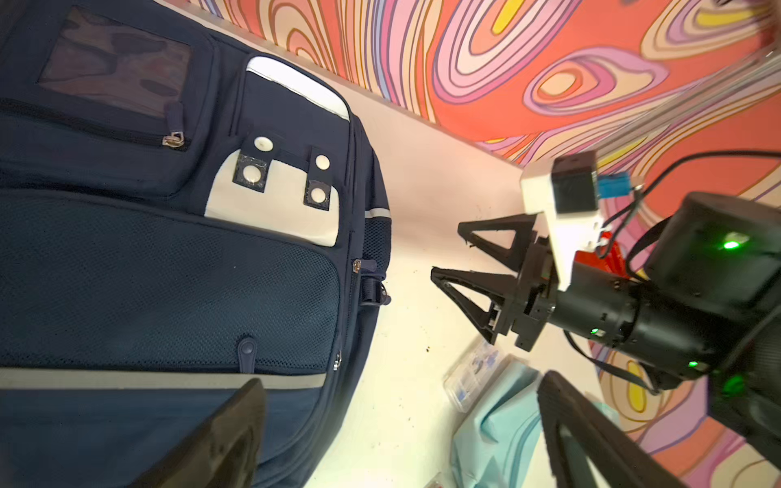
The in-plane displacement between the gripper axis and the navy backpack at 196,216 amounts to 6 inches to the left and 0 inches up.
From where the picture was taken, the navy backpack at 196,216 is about 8 inches away.
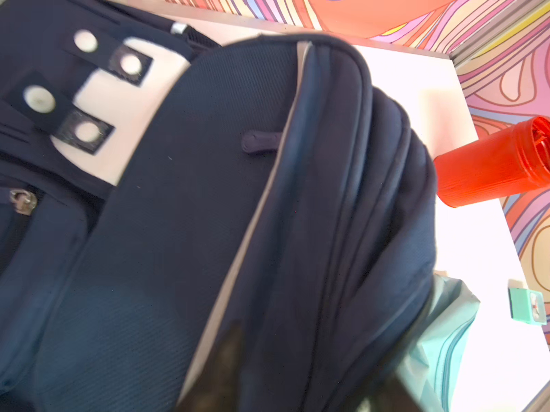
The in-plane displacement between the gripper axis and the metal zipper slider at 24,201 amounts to 6 inches to the left and 1 inch up.
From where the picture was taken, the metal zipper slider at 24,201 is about 6 inches away.
